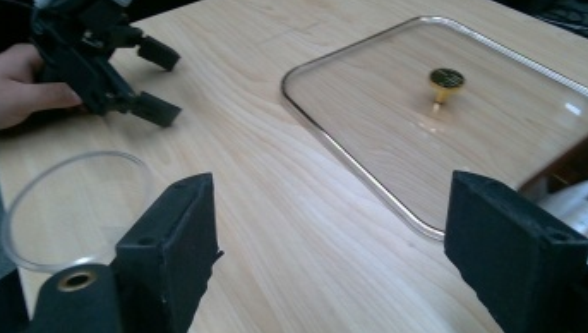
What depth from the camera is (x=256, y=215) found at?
285 millimetres

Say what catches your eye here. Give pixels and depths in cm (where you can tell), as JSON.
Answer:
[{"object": "glass lid", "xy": [486, 119]}, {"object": "gold knob", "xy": [448, 81], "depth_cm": 34.0}]

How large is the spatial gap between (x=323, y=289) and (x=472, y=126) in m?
0.210

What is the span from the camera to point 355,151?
0.324 m

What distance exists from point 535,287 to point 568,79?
39.8cm

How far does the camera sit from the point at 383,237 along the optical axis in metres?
0.267

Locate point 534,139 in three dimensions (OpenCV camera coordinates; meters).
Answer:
(0.213, -0.023, 0.326)

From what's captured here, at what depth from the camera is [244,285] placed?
24.8 centimetres

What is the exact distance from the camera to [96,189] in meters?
0.308

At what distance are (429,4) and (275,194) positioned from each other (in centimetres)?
37.2

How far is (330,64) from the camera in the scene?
413 mm

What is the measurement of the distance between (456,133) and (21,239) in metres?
0.366

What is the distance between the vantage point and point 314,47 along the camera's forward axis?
438mm

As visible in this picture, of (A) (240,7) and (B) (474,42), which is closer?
(B) (474,42)

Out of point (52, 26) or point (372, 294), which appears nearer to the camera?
point (372, 294)

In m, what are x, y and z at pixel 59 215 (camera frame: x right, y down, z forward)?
(-0.185, 0.039, 0.293)

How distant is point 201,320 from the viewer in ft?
0.766
